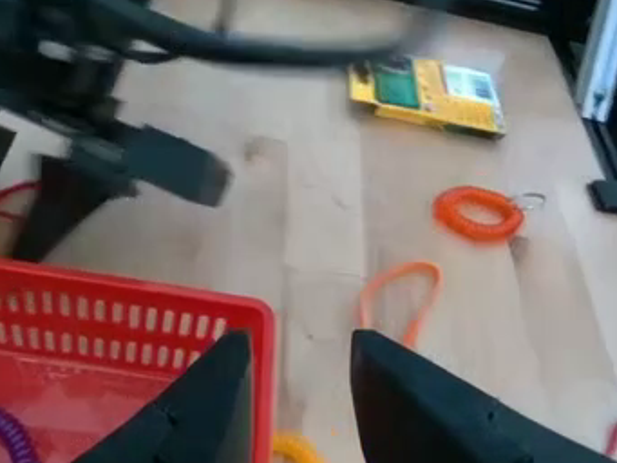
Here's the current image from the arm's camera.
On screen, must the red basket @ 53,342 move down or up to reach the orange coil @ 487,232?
up

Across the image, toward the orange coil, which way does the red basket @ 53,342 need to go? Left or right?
right

